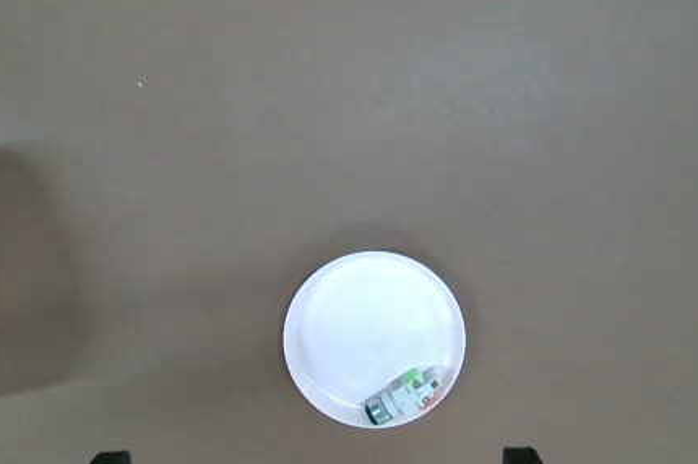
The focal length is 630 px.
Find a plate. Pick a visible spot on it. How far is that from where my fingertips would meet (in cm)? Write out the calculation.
Where the fingertips would meet: at (318, 461), depth ≈ 16.4 cm
Plate: at (372, 318), depth ≈ 64.6 cm
Ahead = object depth − fingertip depth = 64.6 − 16.4 = 48.2 cm
Right of the fingertips ≈ 2.4 cm
Down from the fingertips ≈ 2.8 cm
Distance = √(ahead² + right² + down²) = √(48.2² + 2.4² + 2.8²) = 48.3 cm
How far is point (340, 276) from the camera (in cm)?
63.8
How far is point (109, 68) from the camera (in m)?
0.625
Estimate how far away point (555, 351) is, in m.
0.651
